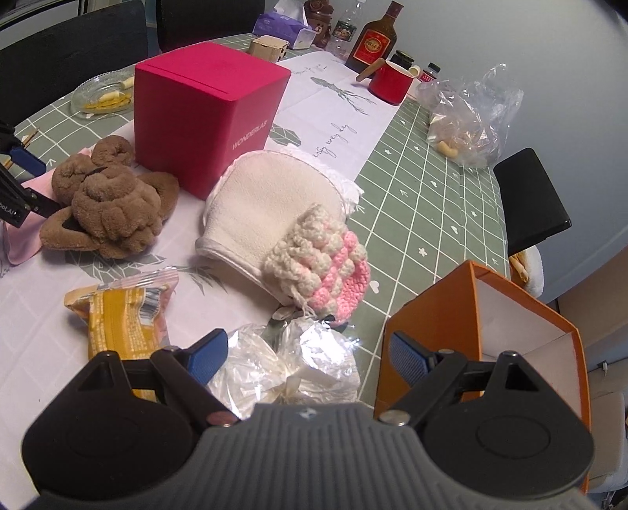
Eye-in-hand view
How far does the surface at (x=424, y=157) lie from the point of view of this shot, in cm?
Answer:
52.6 centimeters.
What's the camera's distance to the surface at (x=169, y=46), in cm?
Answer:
47.9 centimeters.
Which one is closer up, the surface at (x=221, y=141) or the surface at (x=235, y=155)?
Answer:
The surface at (x=221, y=141).
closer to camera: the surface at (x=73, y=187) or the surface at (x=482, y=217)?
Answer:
The surface at (x=73, y=187).
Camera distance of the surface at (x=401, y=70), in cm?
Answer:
57.2 centimeters.
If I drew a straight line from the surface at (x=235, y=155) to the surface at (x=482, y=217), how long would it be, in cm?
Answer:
45.7 centimeters.
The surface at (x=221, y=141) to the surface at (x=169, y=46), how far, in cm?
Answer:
53.1 centimeters.
